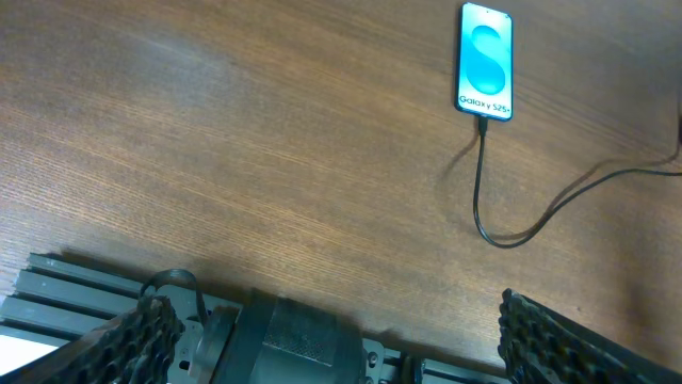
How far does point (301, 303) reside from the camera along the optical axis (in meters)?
0.327

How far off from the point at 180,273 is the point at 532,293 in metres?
0.370

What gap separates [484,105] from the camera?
42.0 centimetres

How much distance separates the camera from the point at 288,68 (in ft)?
1.240

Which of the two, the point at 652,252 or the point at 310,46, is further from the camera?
the point at 652,252

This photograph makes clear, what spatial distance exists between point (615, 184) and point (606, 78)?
0.160 m

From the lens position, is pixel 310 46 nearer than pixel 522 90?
Yes

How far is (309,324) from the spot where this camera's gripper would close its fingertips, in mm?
91

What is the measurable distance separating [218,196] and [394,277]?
0.631 ft

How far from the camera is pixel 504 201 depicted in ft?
1.330

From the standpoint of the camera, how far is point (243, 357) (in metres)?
0.158

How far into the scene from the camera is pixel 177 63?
1.148 feet

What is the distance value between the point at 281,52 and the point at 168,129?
145 mm

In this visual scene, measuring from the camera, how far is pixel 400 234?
1.200ft

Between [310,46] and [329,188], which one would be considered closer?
[329,188]

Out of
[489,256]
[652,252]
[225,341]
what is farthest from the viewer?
[652,252]

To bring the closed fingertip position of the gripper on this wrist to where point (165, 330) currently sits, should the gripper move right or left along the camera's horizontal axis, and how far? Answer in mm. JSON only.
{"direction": "left", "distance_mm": 46}

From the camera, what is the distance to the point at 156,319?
8.6 centimetres

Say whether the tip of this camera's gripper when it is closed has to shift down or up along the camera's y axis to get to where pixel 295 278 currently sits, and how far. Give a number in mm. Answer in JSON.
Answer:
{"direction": "down", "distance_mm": 49}

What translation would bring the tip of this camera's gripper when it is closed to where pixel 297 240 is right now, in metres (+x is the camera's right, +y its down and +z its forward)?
(-0.042, 0.013, 0.244)

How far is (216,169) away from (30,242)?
162 mm

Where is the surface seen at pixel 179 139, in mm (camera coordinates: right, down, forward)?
(-157, -52, 334)

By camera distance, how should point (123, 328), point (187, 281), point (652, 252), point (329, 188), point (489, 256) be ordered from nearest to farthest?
point (123, 328) → point (187, 281) → point (329, 188) → point (489, 256) → point (652, 252)

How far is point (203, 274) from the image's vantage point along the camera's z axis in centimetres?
31.3

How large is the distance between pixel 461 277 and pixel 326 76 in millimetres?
266

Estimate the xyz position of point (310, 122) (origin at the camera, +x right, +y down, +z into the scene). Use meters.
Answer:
(-0.033, -0.075, 0.370)

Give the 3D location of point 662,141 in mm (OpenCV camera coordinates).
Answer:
(459, -73, 490)
